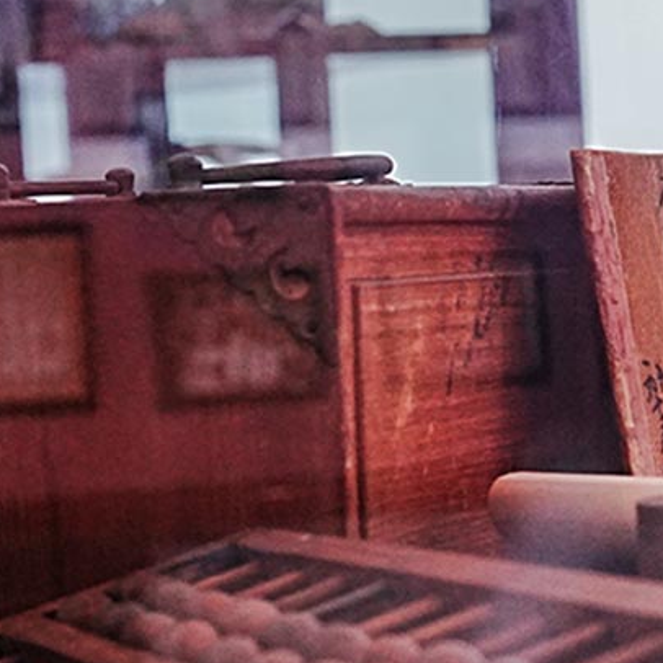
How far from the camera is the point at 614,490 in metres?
1.28

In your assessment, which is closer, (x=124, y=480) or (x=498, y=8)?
(x=124, y=480)

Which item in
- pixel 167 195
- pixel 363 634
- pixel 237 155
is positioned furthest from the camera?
pixel 237 155

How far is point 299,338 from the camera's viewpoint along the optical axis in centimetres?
135

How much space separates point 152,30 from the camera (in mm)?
2320

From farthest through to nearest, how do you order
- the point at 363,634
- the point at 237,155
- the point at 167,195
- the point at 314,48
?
the point at 314,48 → the point at 237,155 → the point at 167,195 → the point at 363,634

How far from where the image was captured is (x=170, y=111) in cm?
220

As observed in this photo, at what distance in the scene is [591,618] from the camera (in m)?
1.02

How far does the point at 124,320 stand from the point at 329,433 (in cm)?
16

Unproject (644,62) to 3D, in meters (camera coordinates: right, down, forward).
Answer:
(0.23, -0.20, 1.80)

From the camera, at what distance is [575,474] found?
1443mm

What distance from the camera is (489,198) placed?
1.55 metres

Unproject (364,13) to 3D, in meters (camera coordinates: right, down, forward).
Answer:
(0.03, -0.32, 2.43)

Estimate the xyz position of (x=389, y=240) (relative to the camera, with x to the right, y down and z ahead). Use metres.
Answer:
(0.03, -0.05, 1.44)

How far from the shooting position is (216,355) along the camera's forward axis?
1.29 m

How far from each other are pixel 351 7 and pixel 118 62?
15.4 inches

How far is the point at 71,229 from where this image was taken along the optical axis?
1316 mm

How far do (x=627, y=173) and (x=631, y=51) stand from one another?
0.88 feet

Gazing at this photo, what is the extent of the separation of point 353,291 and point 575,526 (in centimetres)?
21

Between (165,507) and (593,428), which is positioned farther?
(593,428)

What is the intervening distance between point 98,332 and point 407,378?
247 millimetres

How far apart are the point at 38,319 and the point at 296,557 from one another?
0.18m

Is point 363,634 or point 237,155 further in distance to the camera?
point 237,155
